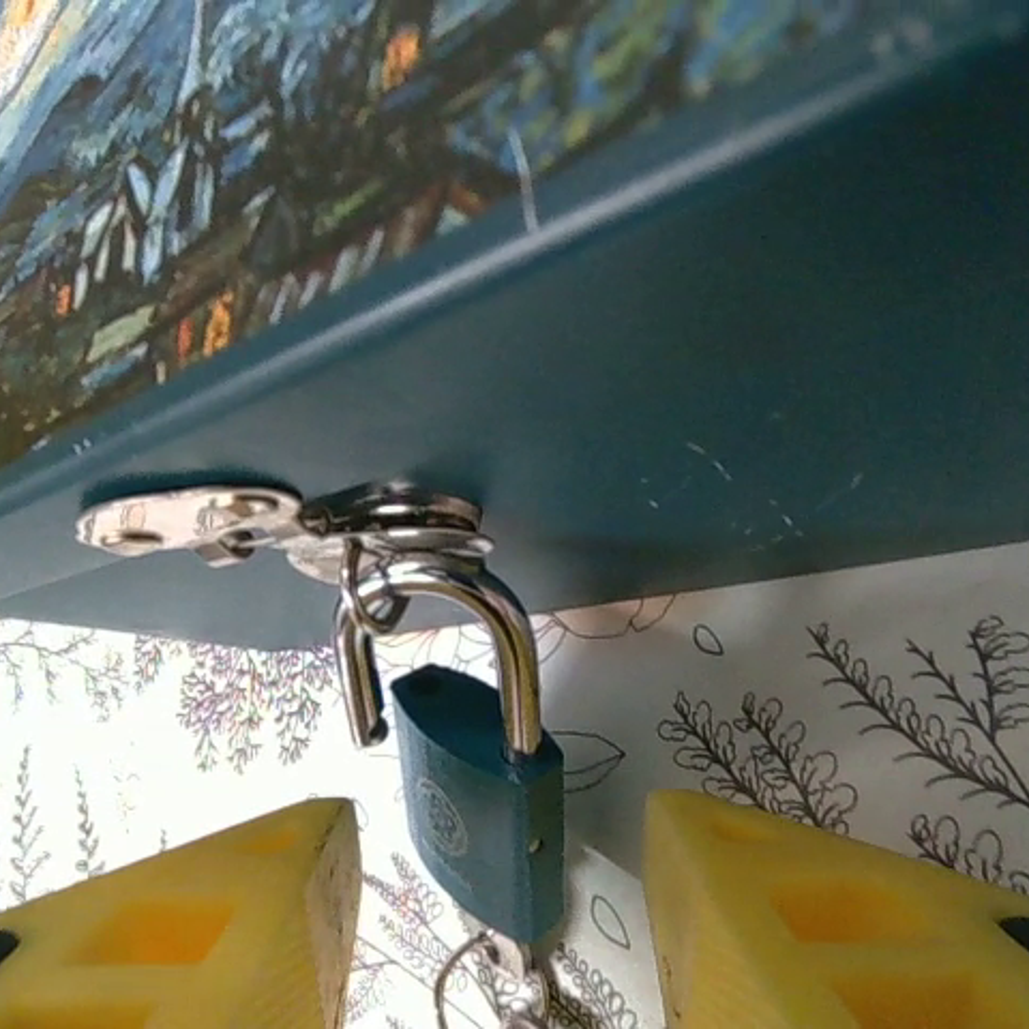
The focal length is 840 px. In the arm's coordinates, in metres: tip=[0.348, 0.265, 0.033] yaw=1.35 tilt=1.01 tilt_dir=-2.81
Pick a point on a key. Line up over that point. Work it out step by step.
Key: pixel (509, 993)
Spot straight below the gripper: (503, 832)
Offset right in the picture ≈ -0.016 m
Offset up in the picture ≈ -0.020 m
Picture right, in the arm's axes = (cos(yaw), sin(yaw)) = (cos(1.35), sin(1.35)) = (0.219, 0.976)
Picture up, in the arm's axes = (-sin(yaw), cos(yaw)) = (-0.976, 0.219)
Move = offset right × picture right + offset up × picture up = -0.016 × (0.219, 0.976) + (-0.020) × (-0.976, 0.219) = (0.016, -0.020) m
Target = tip + move = (0.348, 0.265) + (0.016, -0.020) = (0.364, 0.245) m
Distance to move = √(0.016² + (-0.020)²) = 0.026 m
Lined up before the move (within 0.02 m)? 0.026 ≥ 0.02, so no
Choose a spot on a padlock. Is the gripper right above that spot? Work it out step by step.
Padlock: pixel (483, 804)
Spot straight below the gripper: (503, 832)
Offset right in the picture ≈ 0.002 m
Offset up in the picture ≈ 0.002 m
Picture right, in the arm's axes = (cos(yaw), sin(yaw)) = (cos(1.35), sin(1.35)) = (0.219, 0.976)
Picture up, in the arm's axes = (-sin(yaw), cos(yaw)) = (-0.976, 0.219)
Move = offset right × picture right + offset up × picture up = 0.002 × (0.219, 0.976) + 0.002 × (-0.976, 0.219) = (-0.002, 0.002) m
Target = tip + move = (0.348, 0.265) + (-0.002, 0.002) = (0.346, 0.267) m
Distance to move = √((-0.002)² + 0.002²) = 0.003 m
Lined up (within 0.02 m)? 0.003 < 0.02, so yes
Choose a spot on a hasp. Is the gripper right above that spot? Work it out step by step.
Hasp: pixel (211, 522)
Spot straight below the gripper: (503, 832)
Offset right in the picture ≈ 0.009 m (as if seen from straight overhead; perspective puts the point's pixel left of the landing spot)
Offset up in the picture ≈ 0.022 m
Picture right, in the arm's axes = (cos(yaw), sin(yaw)) = (cos(1.35), sin(1.35)) = (0.219, 0.976)
Picture up, in the arm's axes = (-sin(yaw), cos(yaw)) = (-0.976, 0.219)
Move = offset right × picture right + offset up × picture up = 0.009 × (0.219, 0.976) + 0.022 × (-0.976, 0.219) = (-0.020, 0.014) m
Target = tip + move = (0.348, 0.265) + (-0.020, 0.014) = (0.328, 0.279) m
Distance to move = √((-0.020)² + 0.014²) = 0.024 m
Lined up (within 0.02 m)? 0.024 ≥ 0.02, so no
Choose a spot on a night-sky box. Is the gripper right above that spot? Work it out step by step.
Night-sky box: pixel (702, 410)
Spot straight below the gripper: (503, 832)
Offset right in the picture ≈ 0.043 m
Offset up in the picture ≈ 0.025 m
Picture right, in the arm's axes = (cos(yaw), sin(yaw)) = (cos(1.35), sin(1.35)) = (0.219, 0.976)
Picture up, in the arm's axes = (-sin(yaw), cos(yaw)) = (-0.976, 0.219)
Move = offset right × picture right + offset up × picture up = 0.043 × (0.219, 0.976) + 0.025 × (-0.976, 0.219) = (-0.015, 0.047) m
Target = tip + move = (0.348, 0.265) + (-0.015, 0.047) = (0.333, 0.312) m
Distance to move = √((-0.015)² + 0.047²) = 0.049 m
Lined up (within 0.02 m)? 0.049 ≥ 0.02, so no
